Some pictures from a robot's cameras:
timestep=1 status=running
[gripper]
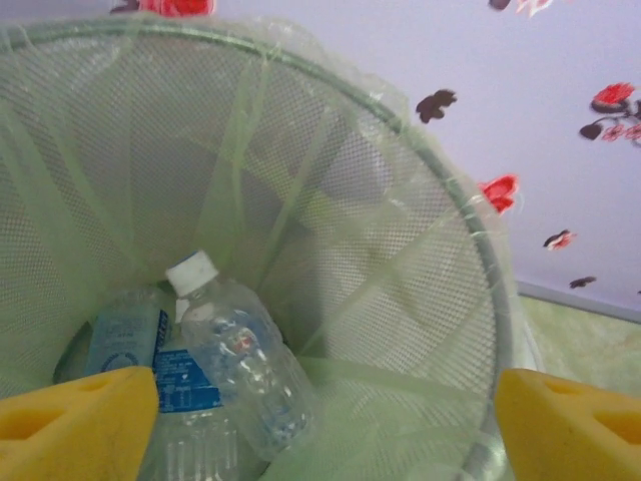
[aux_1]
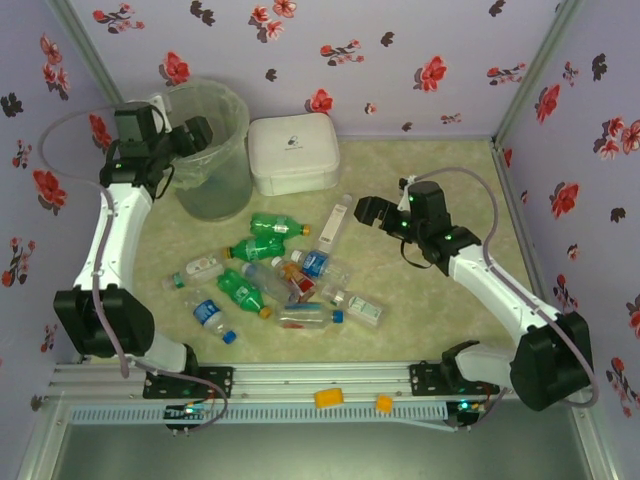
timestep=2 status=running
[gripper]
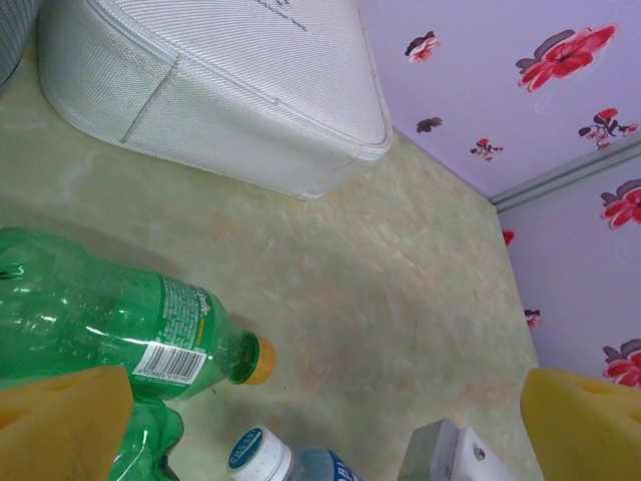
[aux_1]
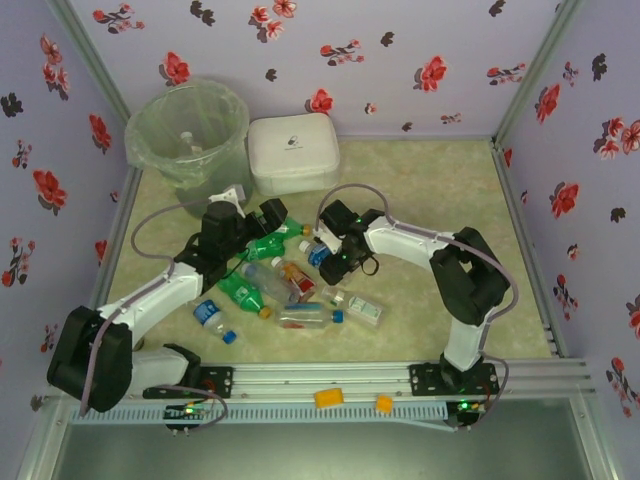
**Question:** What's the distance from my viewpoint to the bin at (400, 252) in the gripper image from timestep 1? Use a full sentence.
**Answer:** Along the camera's viewing axis, the bin at (400, 252) in the gripper image from timestep 1 is 24.2 centimeters out.

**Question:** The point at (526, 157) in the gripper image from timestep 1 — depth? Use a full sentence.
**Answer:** Measured from the camera, the point at (526, 157) in the gripper image from timestep 1 is 45.0 centimeters away.

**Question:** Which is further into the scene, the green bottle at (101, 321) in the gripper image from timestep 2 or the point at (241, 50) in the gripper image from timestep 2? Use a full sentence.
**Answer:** As for the green bottle at (101, 321) in the gripper image from timestep 2 and the point at (241, 50) in the gripper image from timestep 2, the farther away is the point at (241, 50) in the gripper image from timestep 2.

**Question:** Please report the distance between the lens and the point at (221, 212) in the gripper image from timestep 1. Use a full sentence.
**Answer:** From the look of it, the point at (221, 212) in the gripper image from timestep 1 is 32.9 centimeters from the camera.

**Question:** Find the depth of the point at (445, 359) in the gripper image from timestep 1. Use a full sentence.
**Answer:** The point at (445, 359) in the gripper image from timestep 1 sits 19.6 centimeters from the camera.

